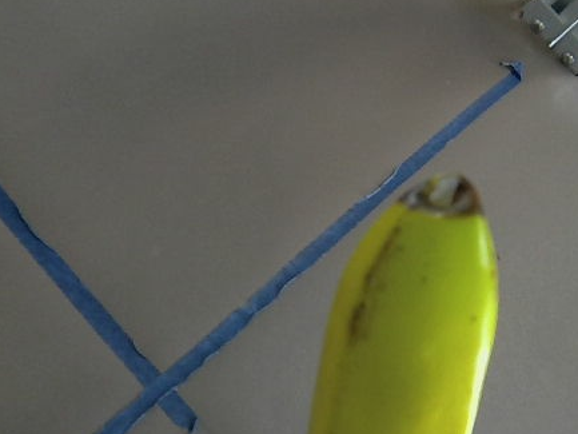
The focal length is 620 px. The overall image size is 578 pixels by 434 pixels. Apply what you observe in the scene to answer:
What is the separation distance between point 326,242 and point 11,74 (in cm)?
19.0

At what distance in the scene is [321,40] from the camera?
40.4cm

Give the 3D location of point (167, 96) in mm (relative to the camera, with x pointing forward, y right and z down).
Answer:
(353, -68, -68)

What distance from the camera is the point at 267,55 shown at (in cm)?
38.6

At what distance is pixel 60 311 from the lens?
0.289 meters

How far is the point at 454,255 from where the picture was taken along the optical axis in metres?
0.115

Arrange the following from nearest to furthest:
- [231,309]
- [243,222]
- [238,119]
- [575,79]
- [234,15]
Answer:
[231,309], [243,222], [238,119], [234,15], [575,79]

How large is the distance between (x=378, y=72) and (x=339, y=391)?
32.5 cm

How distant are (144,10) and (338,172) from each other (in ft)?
0.489

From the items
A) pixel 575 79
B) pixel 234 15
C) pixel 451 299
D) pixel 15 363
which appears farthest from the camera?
pixel 575 79

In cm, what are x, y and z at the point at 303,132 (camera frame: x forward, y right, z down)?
(37.2, 0.9, -5.0)

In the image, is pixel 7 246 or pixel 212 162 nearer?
pixel 7 246

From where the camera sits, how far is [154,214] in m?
0.323

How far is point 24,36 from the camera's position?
33.9 centimetres

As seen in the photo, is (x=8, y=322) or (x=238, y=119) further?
(x=238, y=119)

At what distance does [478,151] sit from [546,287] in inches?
3.87

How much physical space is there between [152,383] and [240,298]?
0.202ft

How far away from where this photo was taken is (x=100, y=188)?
31.9 cm

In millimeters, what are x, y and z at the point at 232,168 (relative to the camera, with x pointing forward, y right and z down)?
(348, -31, -27)

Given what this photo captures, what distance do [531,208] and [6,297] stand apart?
0.317 meters

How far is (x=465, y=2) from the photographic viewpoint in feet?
1.512

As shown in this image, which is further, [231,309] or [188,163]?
[188,163]

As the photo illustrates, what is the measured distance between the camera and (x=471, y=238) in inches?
4.59
